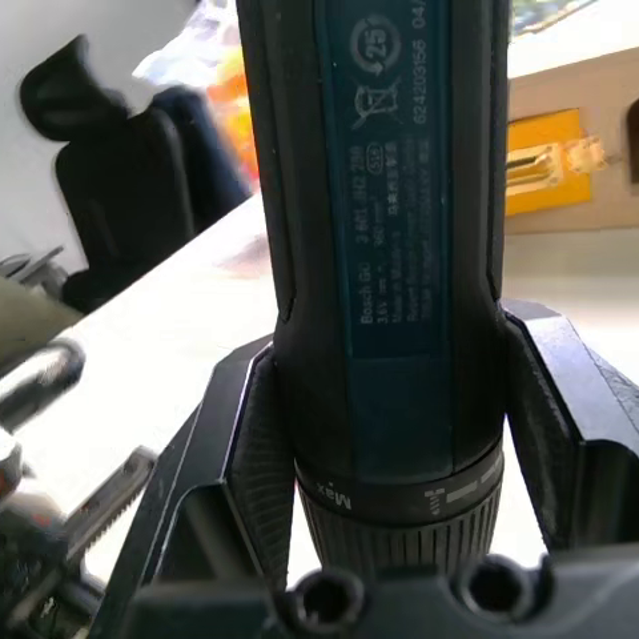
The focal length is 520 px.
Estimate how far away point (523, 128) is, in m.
0.358
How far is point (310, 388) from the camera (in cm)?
7.8
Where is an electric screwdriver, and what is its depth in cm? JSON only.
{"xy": [378, 96], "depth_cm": 6.1}
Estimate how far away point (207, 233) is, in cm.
78.8
